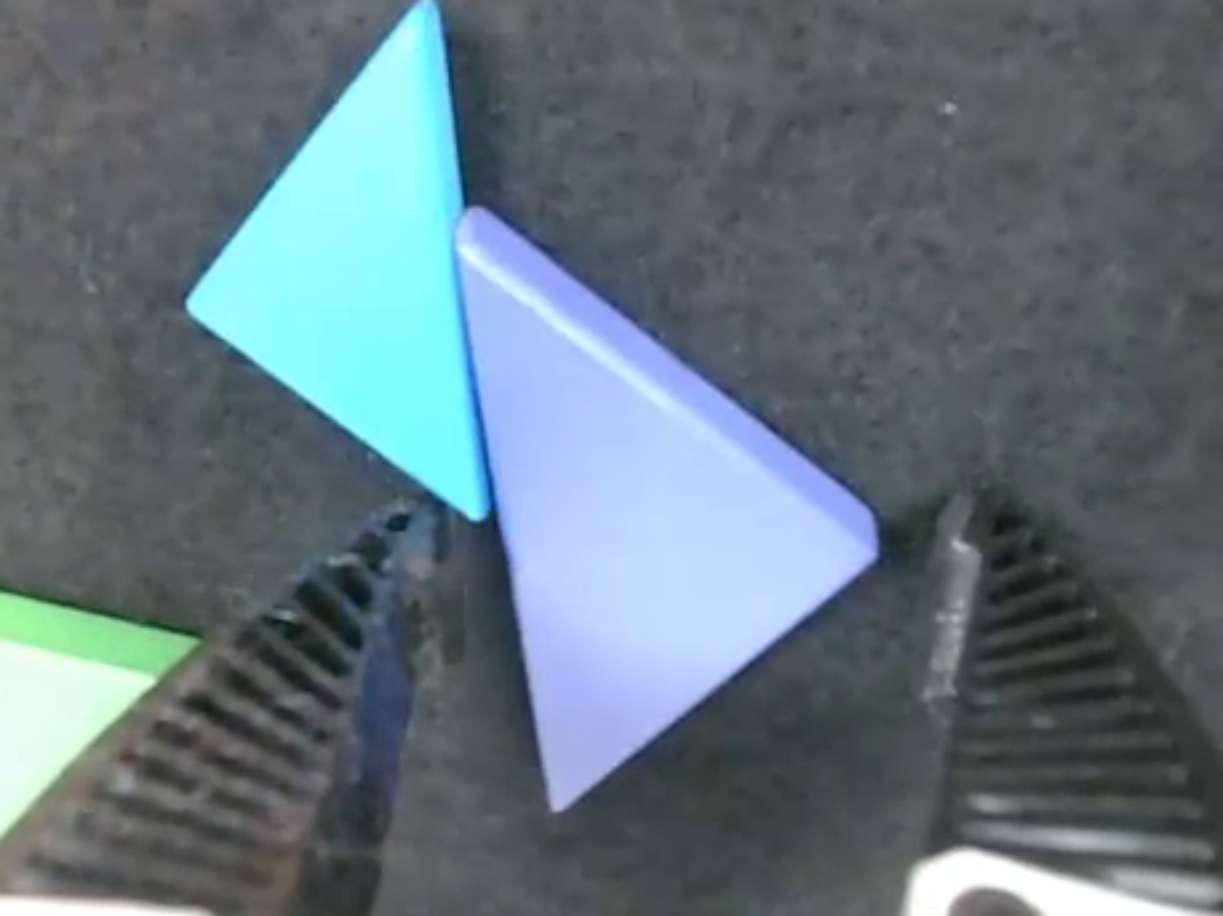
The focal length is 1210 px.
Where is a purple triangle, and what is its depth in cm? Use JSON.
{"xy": [674, 535], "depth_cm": 11.7}
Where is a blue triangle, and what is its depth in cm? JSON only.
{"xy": [329, 287], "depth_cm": 11.1}
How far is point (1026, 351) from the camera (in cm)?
10.9
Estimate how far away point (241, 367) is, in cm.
12.1
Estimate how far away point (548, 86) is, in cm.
10.3
